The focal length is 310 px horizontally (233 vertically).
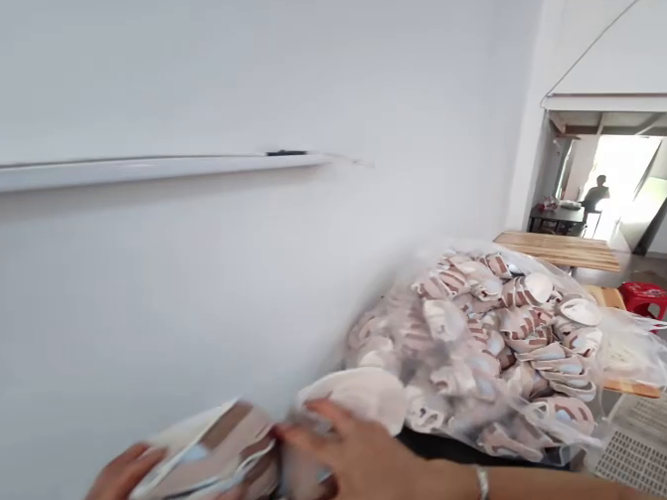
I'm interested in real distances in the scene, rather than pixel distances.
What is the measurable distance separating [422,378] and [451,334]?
0.146 meters

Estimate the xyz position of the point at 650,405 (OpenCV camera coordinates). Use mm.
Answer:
(1371, 939, 909)

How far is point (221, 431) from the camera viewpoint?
0.291 meters

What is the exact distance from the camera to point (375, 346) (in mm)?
676

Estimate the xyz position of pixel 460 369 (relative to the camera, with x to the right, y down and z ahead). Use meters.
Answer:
(0.220, 0.298, 0.526)

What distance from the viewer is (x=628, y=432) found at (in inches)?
36.41

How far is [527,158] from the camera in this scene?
203.7cm

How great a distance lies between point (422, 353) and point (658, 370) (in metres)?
0.633

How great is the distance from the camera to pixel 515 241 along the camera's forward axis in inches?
76.33

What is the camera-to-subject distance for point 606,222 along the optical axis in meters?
5.880

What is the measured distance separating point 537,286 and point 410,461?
753mm

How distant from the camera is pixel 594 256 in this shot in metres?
1.496

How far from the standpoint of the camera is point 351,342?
2.591 ft

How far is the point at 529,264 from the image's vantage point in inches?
31.97

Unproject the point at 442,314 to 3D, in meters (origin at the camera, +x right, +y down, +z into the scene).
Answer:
(0.210, 0.175, 0.612)
